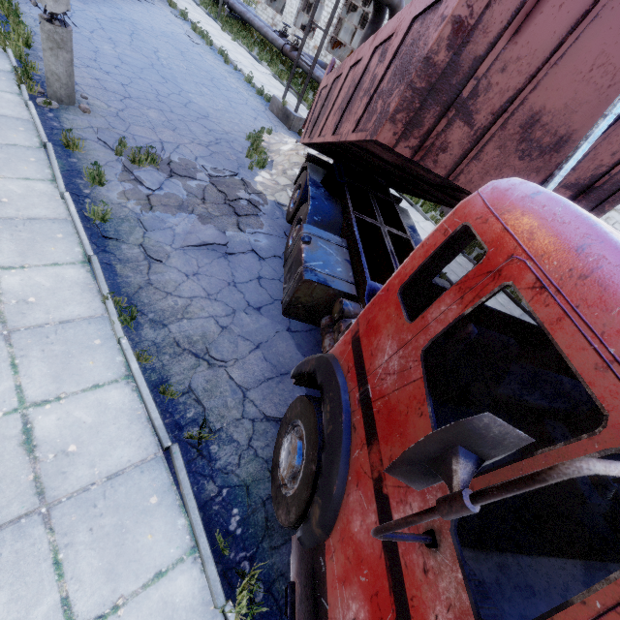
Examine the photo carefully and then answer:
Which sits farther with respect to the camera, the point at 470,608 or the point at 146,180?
the point at 146,180

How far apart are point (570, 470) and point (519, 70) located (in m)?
3.50

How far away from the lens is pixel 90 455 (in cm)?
311

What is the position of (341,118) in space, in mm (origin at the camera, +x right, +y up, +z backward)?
(491, 2982, -4832)

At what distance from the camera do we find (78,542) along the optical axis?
8.82 feet

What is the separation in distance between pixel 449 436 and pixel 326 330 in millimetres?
3278

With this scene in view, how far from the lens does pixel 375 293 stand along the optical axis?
14.1 ft

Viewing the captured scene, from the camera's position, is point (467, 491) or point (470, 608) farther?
point (470, 608)

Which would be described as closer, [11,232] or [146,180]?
[11,232]

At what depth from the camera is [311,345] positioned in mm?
5422

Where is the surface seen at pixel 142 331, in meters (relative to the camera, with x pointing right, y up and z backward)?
(-2.27, -0.30, -4.21)

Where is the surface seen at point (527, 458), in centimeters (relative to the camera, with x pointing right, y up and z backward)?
(80, -55, -115)

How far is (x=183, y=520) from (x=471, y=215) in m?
3.68

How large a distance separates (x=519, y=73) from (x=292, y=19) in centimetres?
3006

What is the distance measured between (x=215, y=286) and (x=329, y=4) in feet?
87.9

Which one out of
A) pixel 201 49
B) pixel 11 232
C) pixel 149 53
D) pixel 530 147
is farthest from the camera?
pixel 201 49

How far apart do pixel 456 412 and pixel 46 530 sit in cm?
352

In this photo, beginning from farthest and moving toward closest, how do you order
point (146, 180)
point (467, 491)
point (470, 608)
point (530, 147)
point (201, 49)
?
point (201, 49) → point (146, 180) → point (530, 147) → point (470, 608) → point (467, 491)

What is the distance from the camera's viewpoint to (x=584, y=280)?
1.19 m

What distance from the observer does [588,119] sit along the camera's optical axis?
10.1ft

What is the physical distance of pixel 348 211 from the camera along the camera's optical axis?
5.71 metres

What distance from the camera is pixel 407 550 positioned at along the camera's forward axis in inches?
59.6

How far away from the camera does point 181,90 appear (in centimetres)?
1038
